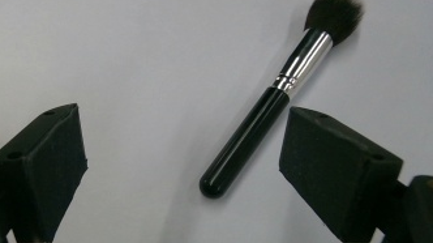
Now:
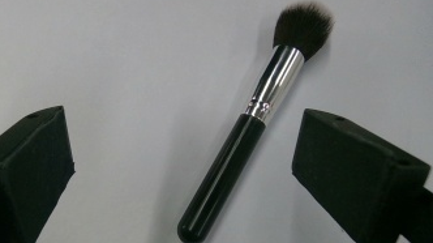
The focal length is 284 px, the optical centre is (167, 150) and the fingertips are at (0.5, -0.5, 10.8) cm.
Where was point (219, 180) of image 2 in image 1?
[241, 144]
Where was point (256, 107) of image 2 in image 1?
[282, 81]
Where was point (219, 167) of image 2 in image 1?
[240, 135]
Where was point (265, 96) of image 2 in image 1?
[292, 72]
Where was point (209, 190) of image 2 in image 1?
[231, 151]
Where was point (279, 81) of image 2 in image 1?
[307, 60]
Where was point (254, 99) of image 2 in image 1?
[282, 74]
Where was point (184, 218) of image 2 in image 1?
[206, 174]
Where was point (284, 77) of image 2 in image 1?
[312, 57]
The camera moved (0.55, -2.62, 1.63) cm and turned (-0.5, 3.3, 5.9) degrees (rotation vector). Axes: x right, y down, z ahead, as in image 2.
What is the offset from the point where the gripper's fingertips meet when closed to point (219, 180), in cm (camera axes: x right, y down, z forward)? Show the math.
Same point in image 1: (241, 144)
Lens distortion: small
Corrected for the turn = (241, 144) rotated by (0.5, -3.3, -5.9) degrees = (223, 135)
Parallax in y = 135 - 180 = -45 px
Pixels from centre = 135 - 150 = -15 px
Depth = (focal length * move down - pixels from centre * move ahead) / parallax = (284 * (-2.62) - (-15) * 1.63) / (-45) = (-744.08 - (-24.45)) / (-45) = -719.63 / (-45) = 16.0 cm
Right of the camera = (x - centre x) * depth / focal length = (219 - 167) * 16.0 / 284 = 2.9 cm
Down from the camera = (y - centre y) * depth / focal length = (180 - 150) * 16.0 / 284 = 1.7 cm
From the fingertips = (right, down, depth) - fingertips = (2.9, 1.7, 16.0) - (0.5, -0.5, 10.8) = (2.4, 2.2, 5.2) cm
Between the fingers? no
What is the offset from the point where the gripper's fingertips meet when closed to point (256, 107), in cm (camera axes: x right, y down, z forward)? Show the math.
Same point in image 1: (282, 81)
Lens distortion: small
Corrected for the turn = (282, 81) rotated by (0.5, -3.3, -5.9) degrees = (256, 69)
Parallax in y = 69 - 107 = -38 px
Pixels from centre = 69 - 150 = -81 px
Depth = (focal length * move down - pixels from centre * move ahead) / parallax = (284 * (-2.62) - (-81) * 1.63) / (-38) = (-744.08 - (-132.03)) / (-38) = -612.05 / (-38) = 16.1 cm
Right of the camera = (x - centre x) * depth / focal length = (256 - 167) * 16.1 / 284 = 5.0 cm
Down from the camera = (y - centre y) * depth / focal length = (107 - 150) * 16.1 / 284 = -2.4 cm
From the fingertips = (right, down, depth) - fingertips = (5.0, -2.4, 16.1) - (0.5, -0.5, 10.8) = (4.5, -1.9, 5.3) cm
Between the fingers? no
